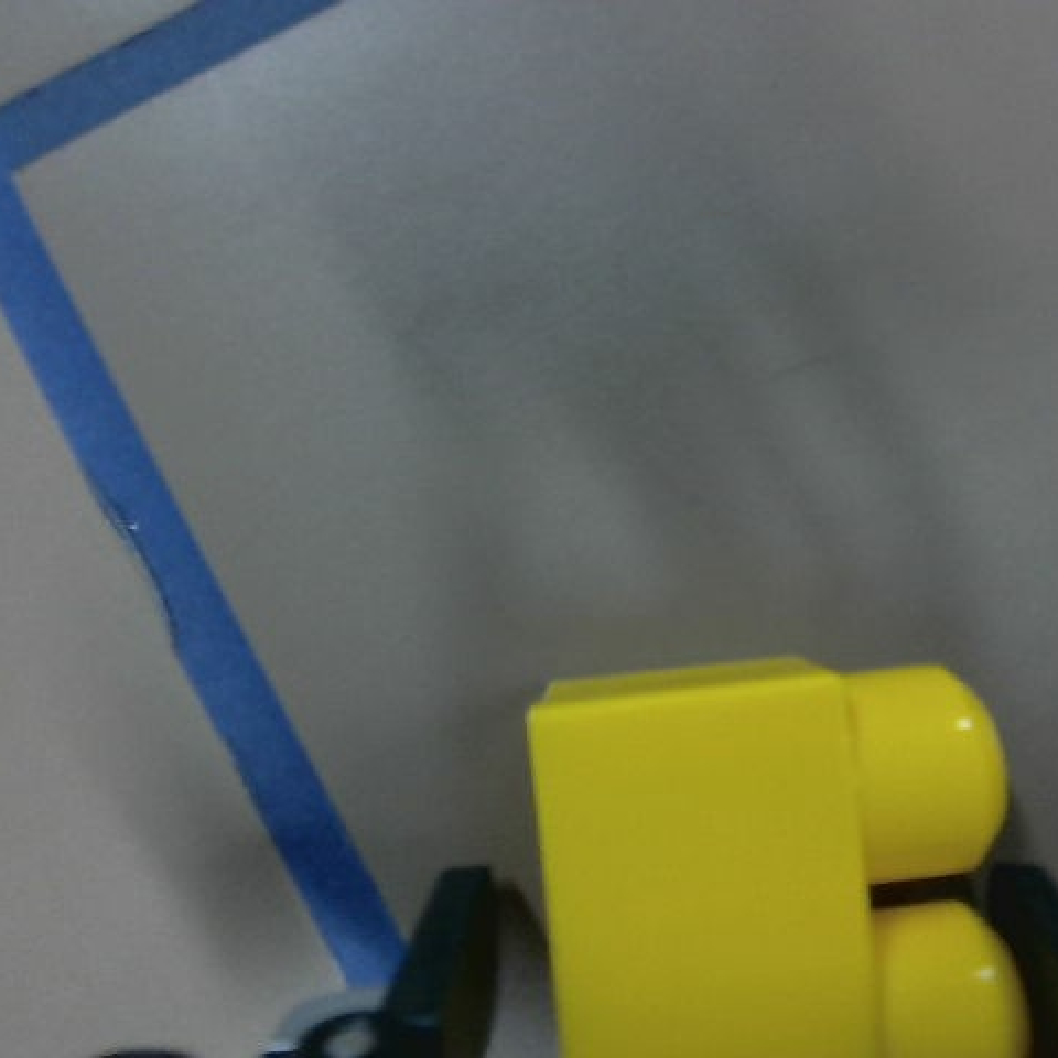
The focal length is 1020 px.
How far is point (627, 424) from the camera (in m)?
0.16
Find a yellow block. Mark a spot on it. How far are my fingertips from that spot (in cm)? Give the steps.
Where the fingertips would meet: pixel (748, 899), depth ≈ 16.0 cm
Yellow block: pixel (724, 805), depth ≈ 12.8 cm
Ahead = object depth − fingertip depth = 12.8 − 16.0 = -3.2 cm
Right of the fingertips ≈ -0.6 cm
Down from the fingertips ≈ -2.3 cm
Straight-line distance = √(ahead² + right² + down²) = √((-3.2)² + (-0.6)² + (-2.3)²) = 4.0 cm
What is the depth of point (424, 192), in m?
0.16
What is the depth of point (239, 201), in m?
0.16
